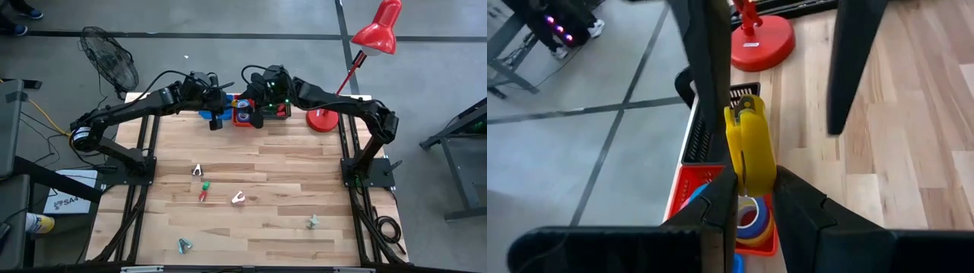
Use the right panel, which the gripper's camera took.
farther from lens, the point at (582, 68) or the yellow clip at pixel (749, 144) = point at (582, 68)
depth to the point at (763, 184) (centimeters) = 9.4
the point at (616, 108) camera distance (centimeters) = 216.1
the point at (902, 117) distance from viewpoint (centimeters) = 36.1
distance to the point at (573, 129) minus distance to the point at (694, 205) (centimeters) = 215.9
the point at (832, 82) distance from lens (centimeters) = 8.0
